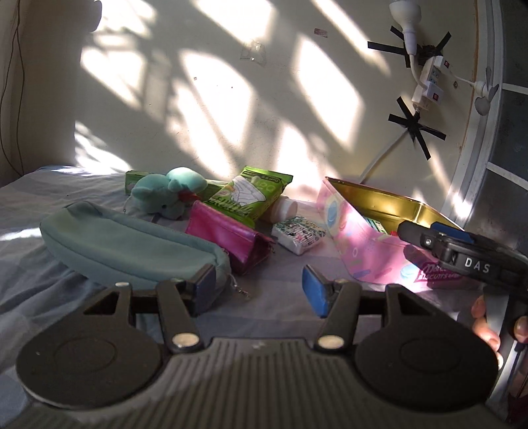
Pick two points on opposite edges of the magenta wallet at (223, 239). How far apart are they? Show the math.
Physical span ~ 10.2 cm
Edge pixels: (189, 222), (262, 260)
Span in the image = sqrt((262 - 189)**2 + (260 - 222)**2) = 82 px
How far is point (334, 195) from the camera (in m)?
0.424
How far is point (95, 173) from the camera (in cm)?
45.6
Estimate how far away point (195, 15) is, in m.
0.367
